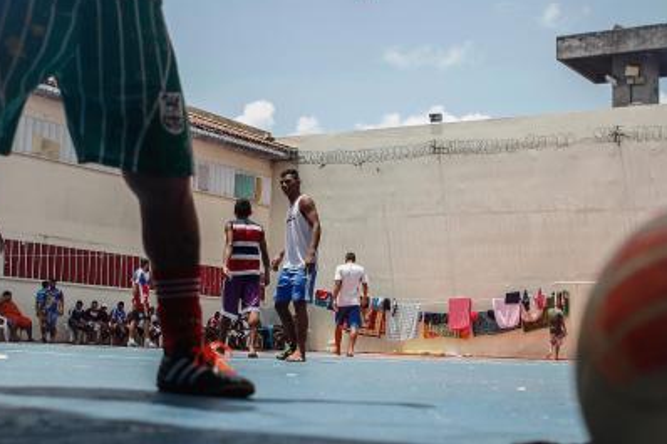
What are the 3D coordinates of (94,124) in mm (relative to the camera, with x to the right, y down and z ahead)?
(-819, -333, 3492)

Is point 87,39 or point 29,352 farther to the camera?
point 29,352

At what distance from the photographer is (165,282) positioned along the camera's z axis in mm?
3683

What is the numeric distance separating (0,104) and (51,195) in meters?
20.0

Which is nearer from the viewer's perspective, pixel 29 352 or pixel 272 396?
pixel 272 396

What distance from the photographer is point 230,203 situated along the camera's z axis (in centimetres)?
2755

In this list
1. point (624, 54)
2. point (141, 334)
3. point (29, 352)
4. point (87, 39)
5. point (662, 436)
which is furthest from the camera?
point (624, 54)

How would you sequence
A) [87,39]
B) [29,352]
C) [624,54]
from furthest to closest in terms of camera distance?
1. [624,54]
2. [29,352]
3. [87,39]

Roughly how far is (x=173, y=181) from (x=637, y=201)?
73.6ft

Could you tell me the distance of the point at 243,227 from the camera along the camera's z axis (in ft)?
35.5

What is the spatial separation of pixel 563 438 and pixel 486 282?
23165mm

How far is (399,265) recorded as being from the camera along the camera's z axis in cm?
2677

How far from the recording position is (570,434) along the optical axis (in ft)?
8.92

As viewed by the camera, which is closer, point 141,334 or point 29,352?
point 29,352

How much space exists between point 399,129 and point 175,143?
79.7 ft

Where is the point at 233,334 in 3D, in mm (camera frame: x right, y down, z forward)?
(-2434, 2729, 24863)

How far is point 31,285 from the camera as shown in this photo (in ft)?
71.5

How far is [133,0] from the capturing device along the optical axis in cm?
353

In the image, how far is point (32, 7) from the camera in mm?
3296

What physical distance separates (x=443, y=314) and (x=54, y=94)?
35.2 ft

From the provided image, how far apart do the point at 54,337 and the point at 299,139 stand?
10445 millimetres

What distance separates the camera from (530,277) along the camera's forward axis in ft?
82.6

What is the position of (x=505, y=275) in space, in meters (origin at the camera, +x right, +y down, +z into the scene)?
(4.22, 1.32, 25.42)
